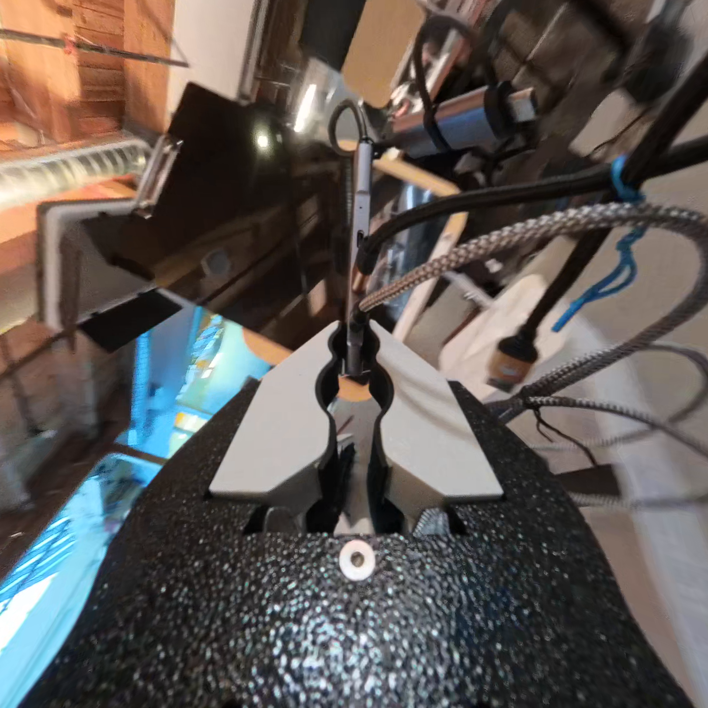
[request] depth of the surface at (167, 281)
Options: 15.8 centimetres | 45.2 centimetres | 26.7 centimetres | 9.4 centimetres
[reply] 45.2 centimetres
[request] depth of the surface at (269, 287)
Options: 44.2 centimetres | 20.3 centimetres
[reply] 44.2 centimetres
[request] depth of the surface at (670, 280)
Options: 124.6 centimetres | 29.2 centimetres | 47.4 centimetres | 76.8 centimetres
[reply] 29.2 centimetres
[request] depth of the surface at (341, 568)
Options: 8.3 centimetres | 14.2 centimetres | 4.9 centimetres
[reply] 4.9 centimetres
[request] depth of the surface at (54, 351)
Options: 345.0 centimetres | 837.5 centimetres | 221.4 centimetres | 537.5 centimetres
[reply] 345.0 centimetres
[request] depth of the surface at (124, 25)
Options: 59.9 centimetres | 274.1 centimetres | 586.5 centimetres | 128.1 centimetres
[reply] 274.1 centimetres
